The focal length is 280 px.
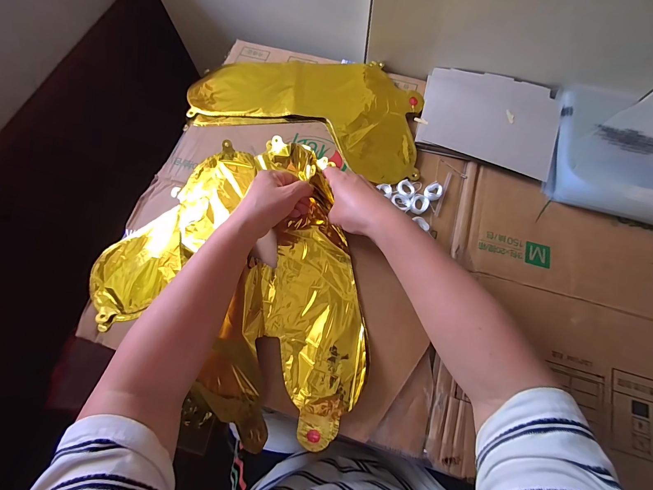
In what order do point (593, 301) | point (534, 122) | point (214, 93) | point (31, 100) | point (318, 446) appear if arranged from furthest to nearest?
point (31, 100) → point (214, 93) → point (534, 122) → point (593, 301) → point (318, 446)

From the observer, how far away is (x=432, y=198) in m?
0.430

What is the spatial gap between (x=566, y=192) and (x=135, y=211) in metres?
0.663

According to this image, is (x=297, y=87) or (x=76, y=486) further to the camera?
(x=297, y=87)

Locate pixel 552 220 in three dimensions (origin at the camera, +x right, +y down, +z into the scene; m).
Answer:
(0.341, -0.038, 0.426)

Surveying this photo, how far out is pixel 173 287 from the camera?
29.7cm

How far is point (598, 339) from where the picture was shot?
37.1cm

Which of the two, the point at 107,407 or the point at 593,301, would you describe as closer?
the point at 107,407

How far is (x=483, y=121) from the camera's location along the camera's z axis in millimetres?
461

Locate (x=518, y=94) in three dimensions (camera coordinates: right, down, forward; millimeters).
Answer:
(325, -255, 477)

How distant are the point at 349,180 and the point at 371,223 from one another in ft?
0.229

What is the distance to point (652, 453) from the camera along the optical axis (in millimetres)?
340

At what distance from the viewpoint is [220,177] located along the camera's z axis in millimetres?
446

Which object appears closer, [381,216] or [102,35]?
[381,216]

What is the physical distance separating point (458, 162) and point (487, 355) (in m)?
0.327

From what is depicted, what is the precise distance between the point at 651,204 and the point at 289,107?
67.1 centimetres

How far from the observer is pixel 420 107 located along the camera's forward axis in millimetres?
479

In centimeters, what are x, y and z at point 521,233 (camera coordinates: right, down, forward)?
(28.8, -1.7, 41.6)

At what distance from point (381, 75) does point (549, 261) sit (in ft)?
1.344

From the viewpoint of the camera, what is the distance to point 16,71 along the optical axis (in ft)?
1.801

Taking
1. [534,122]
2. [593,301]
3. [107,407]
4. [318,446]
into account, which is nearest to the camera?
[107,407]

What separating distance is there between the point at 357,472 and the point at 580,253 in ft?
1.466

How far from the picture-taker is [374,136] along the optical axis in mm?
464
